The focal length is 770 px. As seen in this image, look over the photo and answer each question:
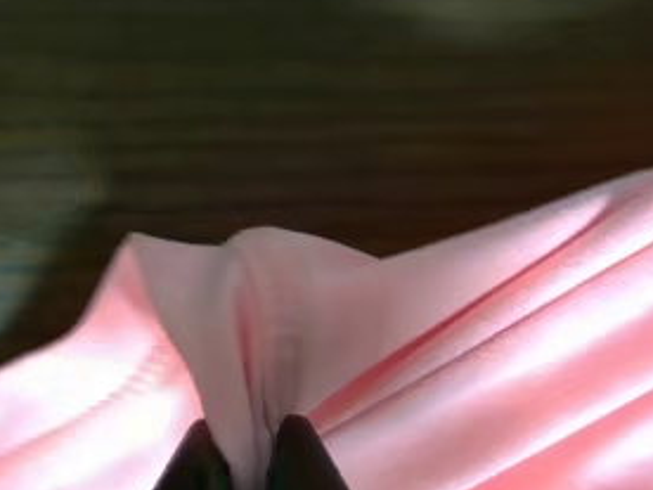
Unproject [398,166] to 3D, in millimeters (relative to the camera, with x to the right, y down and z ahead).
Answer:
(16, -18, 174)

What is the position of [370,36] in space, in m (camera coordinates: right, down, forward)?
(0.009, -0.046, 0.168)

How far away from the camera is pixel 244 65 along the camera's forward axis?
158mm

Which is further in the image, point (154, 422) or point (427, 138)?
point (427, 138)

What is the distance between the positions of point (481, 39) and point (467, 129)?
2.1cm

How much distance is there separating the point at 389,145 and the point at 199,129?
0.142ft

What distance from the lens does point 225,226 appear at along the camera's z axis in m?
0.161

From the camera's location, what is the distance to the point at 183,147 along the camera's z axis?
0.155 meters

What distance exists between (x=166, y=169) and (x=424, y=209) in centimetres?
6.0

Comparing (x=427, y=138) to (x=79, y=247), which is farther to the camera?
(x=427, y=138)

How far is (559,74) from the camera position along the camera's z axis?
0.616 ft

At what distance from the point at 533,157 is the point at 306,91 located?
59mm

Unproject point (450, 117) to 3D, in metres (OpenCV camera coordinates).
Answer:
(0.028, -0.029, 0.178)

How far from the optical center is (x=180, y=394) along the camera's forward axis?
0.154 meters

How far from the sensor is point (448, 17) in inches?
6.90

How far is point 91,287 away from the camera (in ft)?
0.496

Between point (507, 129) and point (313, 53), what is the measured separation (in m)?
0.051

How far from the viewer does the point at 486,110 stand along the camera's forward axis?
18.1 centimetres

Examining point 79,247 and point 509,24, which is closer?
point 79,247

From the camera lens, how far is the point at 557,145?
189mm

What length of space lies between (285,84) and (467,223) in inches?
2.13
